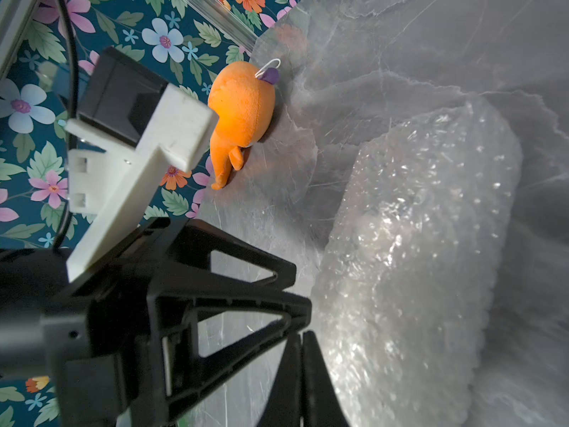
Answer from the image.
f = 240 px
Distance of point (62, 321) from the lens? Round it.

around 8 centimetres

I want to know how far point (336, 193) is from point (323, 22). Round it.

around 29 centimetres

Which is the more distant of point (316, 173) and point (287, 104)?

point (287, 104)

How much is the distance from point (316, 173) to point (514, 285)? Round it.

around 20 centimetres

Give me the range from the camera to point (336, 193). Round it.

around 25 centimetres

